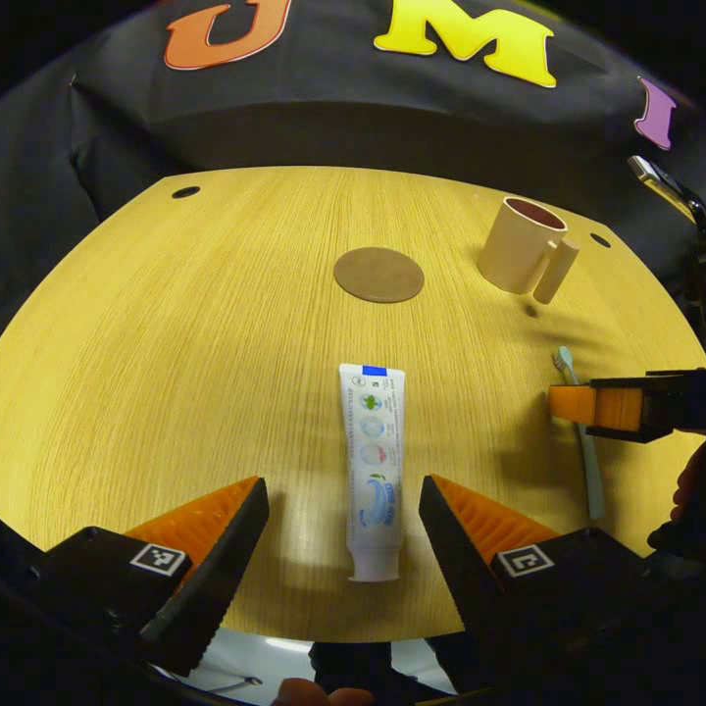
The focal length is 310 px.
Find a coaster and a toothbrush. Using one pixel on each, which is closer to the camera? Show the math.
Coaster: at (378, 275), depth ≈ 30.2 cm
Toothbrush: at (588, 471), depth ≈ 18.9 cm
Comparison: 18.9 < 30.2
Closer to the camera: toothbrush
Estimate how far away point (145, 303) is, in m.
0.264
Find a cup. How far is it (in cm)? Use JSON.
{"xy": [519, 257], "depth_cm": 26.4}
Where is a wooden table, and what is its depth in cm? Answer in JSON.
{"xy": [168, 373], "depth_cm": 22.4}
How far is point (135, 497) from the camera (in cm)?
16.3
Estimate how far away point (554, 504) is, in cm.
18.1
